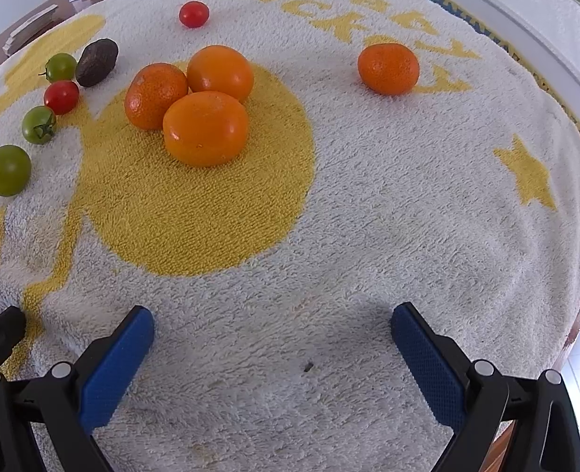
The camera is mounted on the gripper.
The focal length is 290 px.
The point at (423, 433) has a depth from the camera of 0.092 meters.
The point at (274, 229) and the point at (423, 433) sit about 0.113 meters from each other.
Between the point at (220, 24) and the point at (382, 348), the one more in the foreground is the point at (382, 348).
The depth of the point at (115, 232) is 0.120 meters.
